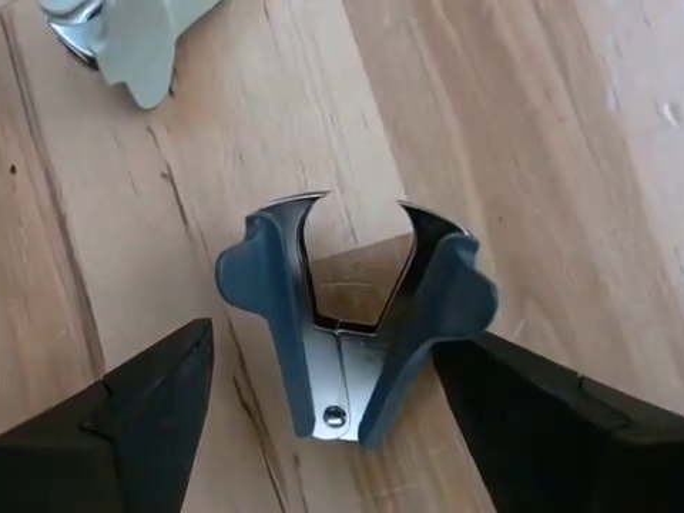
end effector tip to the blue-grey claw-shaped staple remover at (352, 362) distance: 11 mm
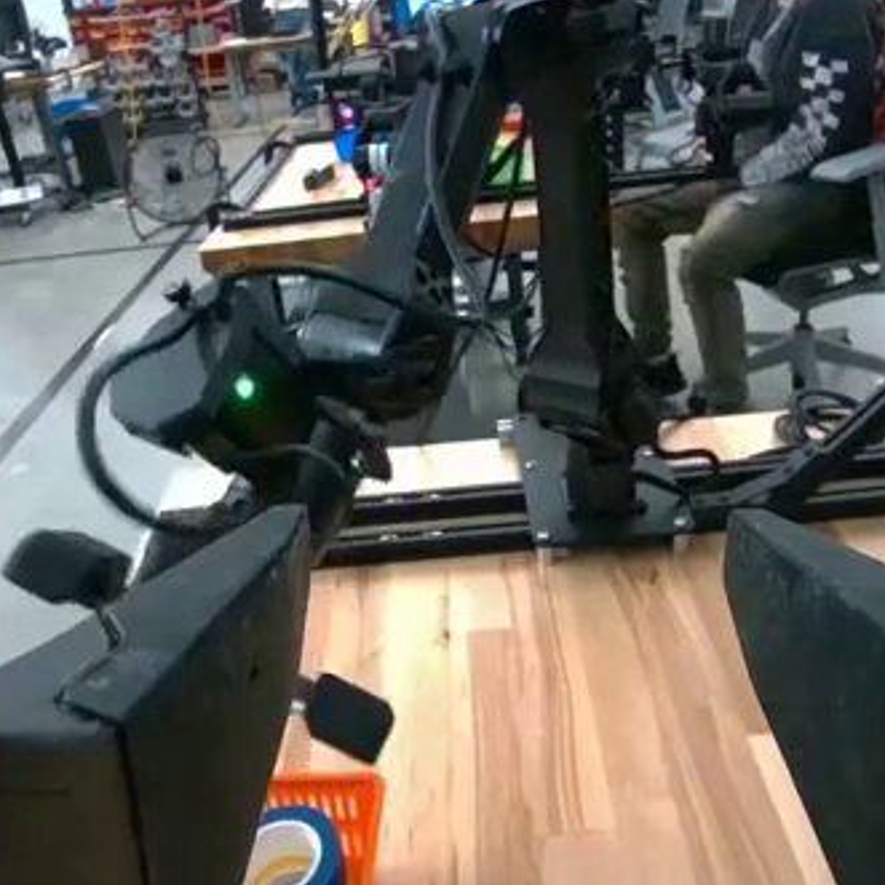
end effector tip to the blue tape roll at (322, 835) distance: 357 mm
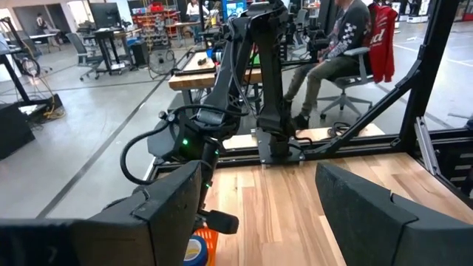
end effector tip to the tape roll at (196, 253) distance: 371 mm
